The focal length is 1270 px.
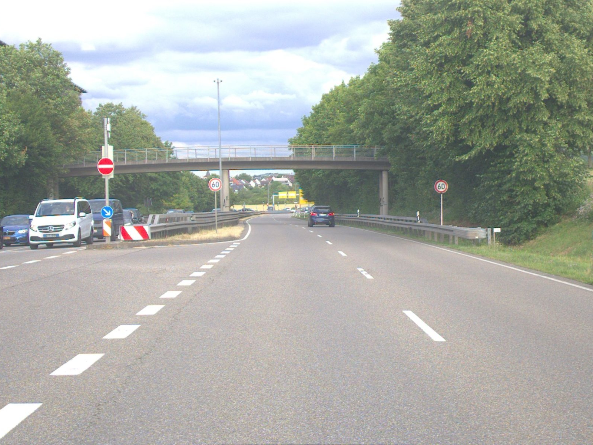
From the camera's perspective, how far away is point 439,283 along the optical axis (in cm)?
2435

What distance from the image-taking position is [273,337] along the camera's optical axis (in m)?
14.6

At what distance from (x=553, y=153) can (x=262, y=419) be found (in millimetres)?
39614

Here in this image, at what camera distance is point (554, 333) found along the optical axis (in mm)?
15086

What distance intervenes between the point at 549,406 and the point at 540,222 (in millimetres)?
39842

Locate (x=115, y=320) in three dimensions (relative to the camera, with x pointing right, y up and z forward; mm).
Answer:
(-2365, -1270, 16568)

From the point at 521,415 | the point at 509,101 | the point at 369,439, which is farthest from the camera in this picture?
the point at 509,101

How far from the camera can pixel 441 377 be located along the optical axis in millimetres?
11290

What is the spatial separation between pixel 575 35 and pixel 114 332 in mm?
38047

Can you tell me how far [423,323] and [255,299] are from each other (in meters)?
4.40

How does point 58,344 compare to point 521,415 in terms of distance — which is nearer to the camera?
point 521,415

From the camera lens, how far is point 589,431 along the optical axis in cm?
860

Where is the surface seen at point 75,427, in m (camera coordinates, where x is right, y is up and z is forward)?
(-1.51, -1.39, 8.68)

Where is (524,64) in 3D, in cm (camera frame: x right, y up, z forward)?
(873, 599, 4846)

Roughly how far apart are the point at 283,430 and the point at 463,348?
5.35m

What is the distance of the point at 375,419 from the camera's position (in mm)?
9099

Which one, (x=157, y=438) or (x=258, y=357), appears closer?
(x=157, y=438)

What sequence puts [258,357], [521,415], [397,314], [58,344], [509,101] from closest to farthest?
[521,415]
[258,357]
[58,344]
[397,314]
[509,101]

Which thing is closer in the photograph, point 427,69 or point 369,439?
point 369,439

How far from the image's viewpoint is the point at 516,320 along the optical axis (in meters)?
16.8

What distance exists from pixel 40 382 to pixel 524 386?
4.10 meters

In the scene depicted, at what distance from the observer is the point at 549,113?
156 ft

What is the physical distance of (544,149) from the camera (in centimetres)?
4710
